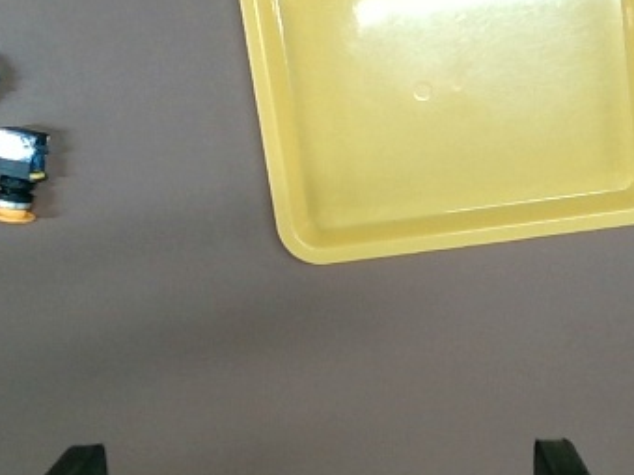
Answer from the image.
Q1. How far is point (312, 280) from where the picture was taken? Report lengths in millimetres. Roughly is fine. Use a full sentence.
A1. From the viewpoint of this photo, point (312, 280) is 655 millimeters away.

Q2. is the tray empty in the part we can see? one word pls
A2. Yes

Q3. I need the actual distance from point (165, 120) to the yellow tray at (461, 79), not the on-screen one. Report lengths in millimetres. Roughly is fine. Use a full sentence.
A3. The vector from point (165, 120) to the yellow tray at (461, 79) has a length of 259 millimeters.

Q4. For this image, determine the depth of point (605, 468). Report lengths in millimetres. Roughly is fine. Use a full sentence.
A4. The range from the camera to point (605, 468) is 667 millimeters.

Q5. Give the depth of the yellow tray at (461, 79) relative to the camera. Report lengths in millimetres. Roughly is fine. Use a full sentence.
A5. The yellow tray at (461, 79) appears at a camera distance of 599 millimeters.

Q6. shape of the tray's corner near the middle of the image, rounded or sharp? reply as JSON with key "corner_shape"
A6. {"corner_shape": "rounded"}

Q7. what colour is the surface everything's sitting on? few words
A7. plain brownish grey

